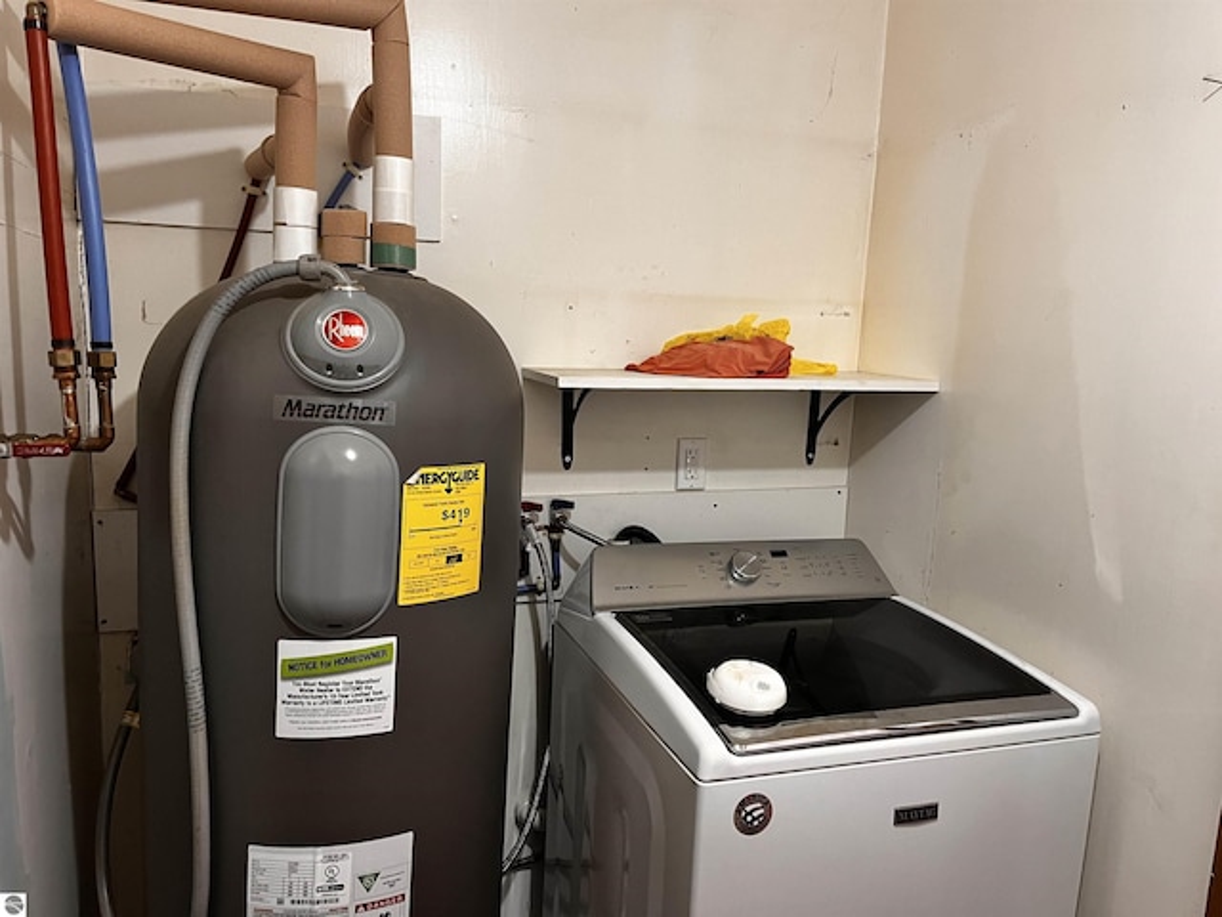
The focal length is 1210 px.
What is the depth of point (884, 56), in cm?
261.6
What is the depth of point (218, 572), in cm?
173.4
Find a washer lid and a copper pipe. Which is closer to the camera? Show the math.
Washer lid: pixel (841, 671), depth ≈ 211.9 cm
Copper pipe: pixel (102, 402), depth ≈ 187.9 cm
Depths: 187.9 < 211.9
Answer: copper pipe
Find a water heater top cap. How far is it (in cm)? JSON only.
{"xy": [344, 341], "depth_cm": 169.5}
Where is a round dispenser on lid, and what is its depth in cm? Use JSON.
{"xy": [747, 686], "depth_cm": 188.8}
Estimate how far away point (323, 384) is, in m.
1.694
